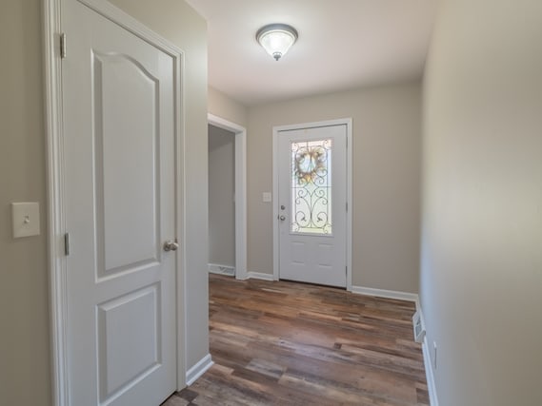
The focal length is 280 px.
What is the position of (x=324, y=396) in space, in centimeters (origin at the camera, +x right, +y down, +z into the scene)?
(33, 119, 170)

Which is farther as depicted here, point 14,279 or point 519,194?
point 14,279

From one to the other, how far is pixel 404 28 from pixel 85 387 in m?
2.90

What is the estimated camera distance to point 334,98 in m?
3.41

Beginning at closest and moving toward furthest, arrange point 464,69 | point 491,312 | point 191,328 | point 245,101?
point 491,312 < point 464,69 < point 191,328 < point 245,101

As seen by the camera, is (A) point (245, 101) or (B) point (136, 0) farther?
(A) point (245, 101)

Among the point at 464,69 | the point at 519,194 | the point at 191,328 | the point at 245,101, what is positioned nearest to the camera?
the point at 519,194

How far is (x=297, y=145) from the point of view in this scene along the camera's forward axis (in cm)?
366

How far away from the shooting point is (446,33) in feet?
4.86

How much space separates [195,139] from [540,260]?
5.72 feet

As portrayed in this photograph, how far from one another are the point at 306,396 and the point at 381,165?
246cm

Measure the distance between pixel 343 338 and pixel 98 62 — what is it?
99.1 inches

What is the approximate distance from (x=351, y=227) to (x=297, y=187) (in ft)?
2.81

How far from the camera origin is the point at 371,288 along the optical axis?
10.8 ft

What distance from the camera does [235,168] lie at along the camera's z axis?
3.95 meters

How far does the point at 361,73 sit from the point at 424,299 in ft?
7.38

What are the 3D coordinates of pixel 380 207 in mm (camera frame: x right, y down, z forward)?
(1278, 56, 3241)

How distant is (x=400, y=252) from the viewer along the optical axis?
3.16m

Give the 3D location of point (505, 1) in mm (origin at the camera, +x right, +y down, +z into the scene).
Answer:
(571, -492, 674)

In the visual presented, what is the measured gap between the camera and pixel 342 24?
2.01 meters

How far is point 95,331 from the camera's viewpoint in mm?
1288

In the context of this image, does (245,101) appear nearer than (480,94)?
No

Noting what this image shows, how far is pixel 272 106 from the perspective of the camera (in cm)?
376
